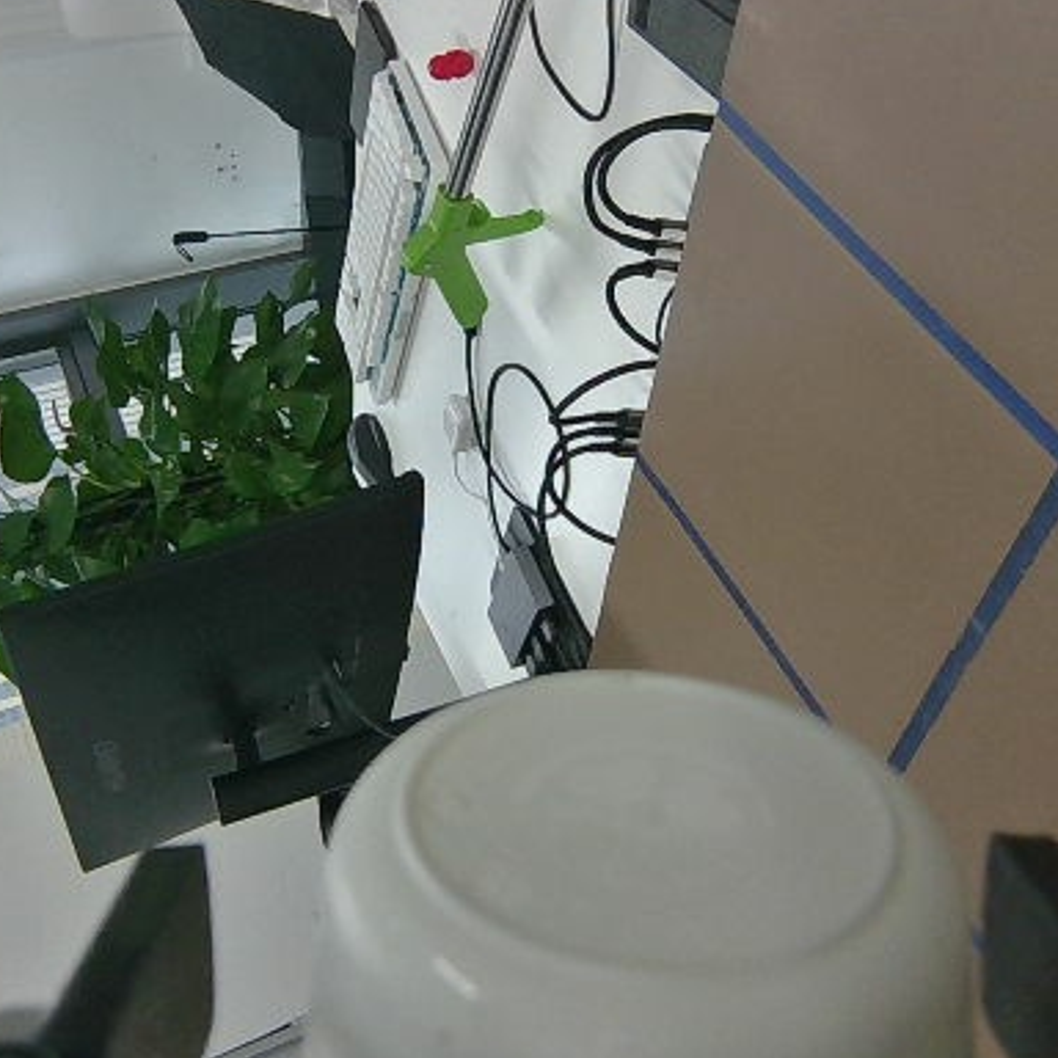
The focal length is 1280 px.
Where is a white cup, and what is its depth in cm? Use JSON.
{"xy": [593, 869], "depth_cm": 14.9}
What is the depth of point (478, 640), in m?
1.379
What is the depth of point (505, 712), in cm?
17.7
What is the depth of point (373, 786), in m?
0.168
